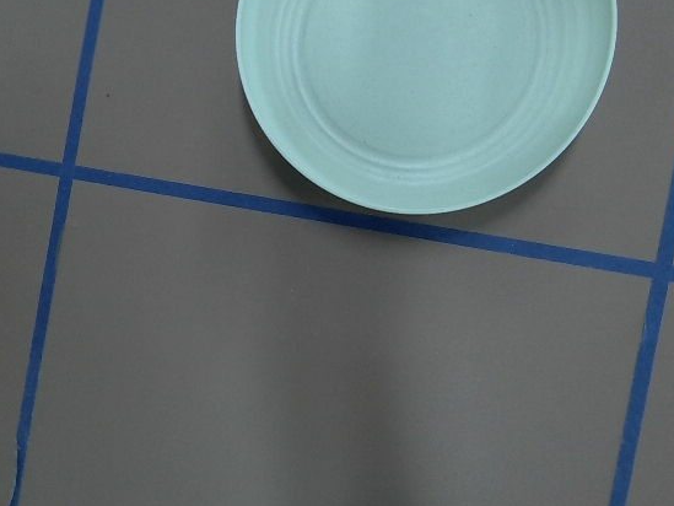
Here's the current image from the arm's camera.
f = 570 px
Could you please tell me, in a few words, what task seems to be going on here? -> No clear task is visible
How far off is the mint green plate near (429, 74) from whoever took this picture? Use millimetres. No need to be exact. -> approx. 366 mm
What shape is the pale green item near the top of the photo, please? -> Round, partly cut off
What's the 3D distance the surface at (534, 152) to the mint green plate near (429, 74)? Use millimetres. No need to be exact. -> approx. 85 mm
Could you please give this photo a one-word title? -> Plate
